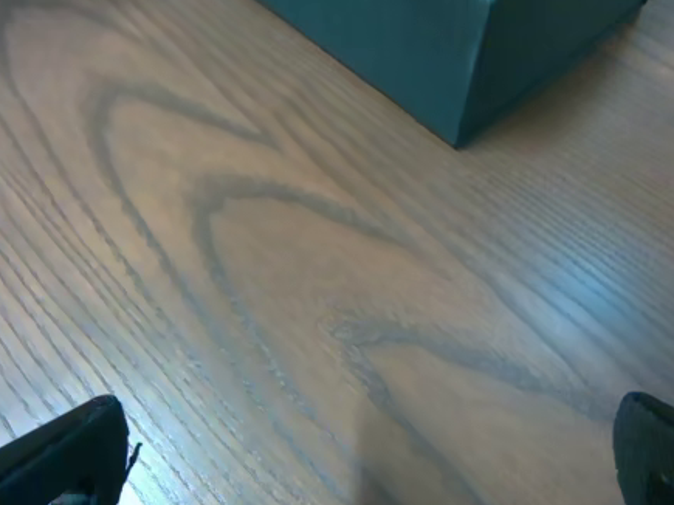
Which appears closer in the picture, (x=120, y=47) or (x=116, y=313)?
(x=116, y=313)

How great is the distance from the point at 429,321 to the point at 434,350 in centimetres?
1.2

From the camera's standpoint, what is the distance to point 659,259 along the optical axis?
0.697 ft

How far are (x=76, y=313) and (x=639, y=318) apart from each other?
0.23 meters

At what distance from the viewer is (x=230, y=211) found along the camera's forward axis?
0.23 meters

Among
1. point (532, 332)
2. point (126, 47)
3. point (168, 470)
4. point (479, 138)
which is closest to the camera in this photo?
point (168, 470)

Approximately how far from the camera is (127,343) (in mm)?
203

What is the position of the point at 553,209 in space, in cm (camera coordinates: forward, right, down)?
(22.8, 10.1, -2.0)

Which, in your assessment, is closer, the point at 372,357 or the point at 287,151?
the point at 372,357

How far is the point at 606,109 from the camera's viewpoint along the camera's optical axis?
0.847 ft

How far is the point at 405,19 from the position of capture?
8.57 inches

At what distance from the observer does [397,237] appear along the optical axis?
8.78 inches

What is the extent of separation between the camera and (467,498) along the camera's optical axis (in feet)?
0.56

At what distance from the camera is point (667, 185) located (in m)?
0.23

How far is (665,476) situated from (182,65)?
28.8 cm

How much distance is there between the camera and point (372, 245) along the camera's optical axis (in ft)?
0.73

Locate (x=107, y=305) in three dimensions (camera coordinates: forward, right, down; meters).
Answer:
(0.212, -0.094, 0.022)

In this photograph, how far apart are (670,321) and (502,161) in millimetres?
102

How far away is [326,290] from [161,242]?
7.7 centimetres

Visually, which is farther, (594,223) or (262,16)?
(262,16)

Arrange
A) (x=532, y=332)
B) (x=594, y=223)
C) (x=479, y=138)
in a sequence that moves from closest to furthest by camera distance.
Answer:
(x=532, y=332)
(x=594, y=223)
(x=479, y=138)

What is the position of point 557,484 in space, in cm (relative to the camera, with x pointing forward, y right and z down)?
(17.1, 7.7, 8.1)

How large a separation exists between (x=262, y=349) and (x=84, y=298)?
0.261 ft
